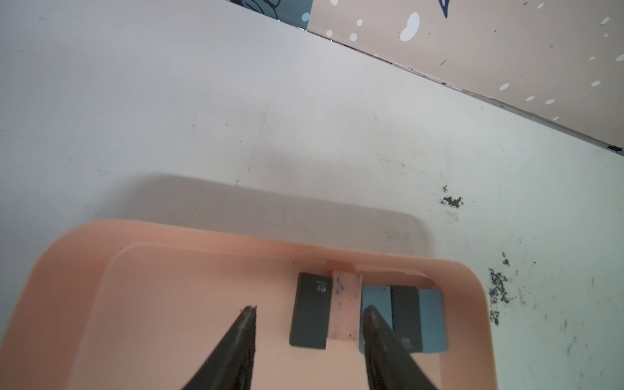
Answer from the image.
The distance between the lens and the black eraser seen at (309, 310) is 15.4 cm.
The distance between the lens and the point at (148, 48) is 18.5 cm.
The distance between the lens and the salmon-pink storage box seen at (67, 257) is 11.3 cm.
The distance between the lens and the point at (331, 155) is 20.5 cm.
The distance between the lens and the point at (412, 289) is 17.9 cm.
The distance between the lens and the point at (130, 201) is 15.3 cm.
